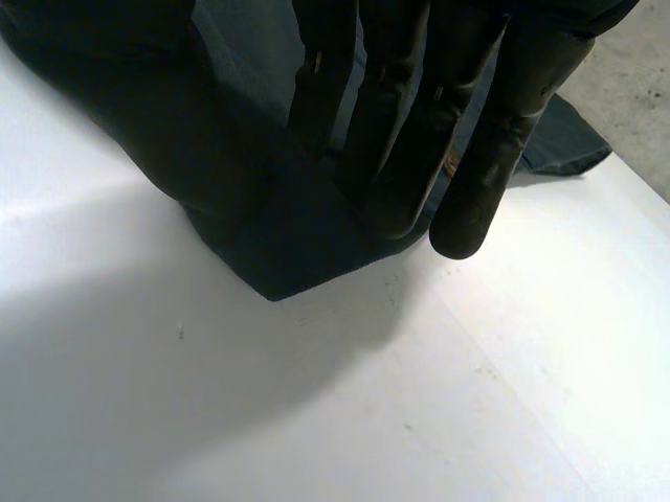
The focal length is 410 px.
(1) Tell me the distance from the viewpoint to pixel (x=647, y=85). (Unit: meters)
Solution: 0.526 m
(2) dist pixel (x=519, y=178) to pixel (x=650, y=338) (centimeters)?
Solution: 13.0 cm
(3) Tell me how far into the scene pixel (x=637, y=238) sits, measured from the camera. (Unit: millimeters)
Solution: 355 mm
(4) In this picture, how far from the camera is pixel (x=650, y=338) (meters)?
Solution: 0.245 m
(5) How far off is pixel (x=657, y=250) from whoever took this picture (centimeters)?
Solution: 36.5 cm
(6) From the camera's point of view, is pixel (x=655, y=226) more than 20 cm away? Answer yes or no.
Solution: yes
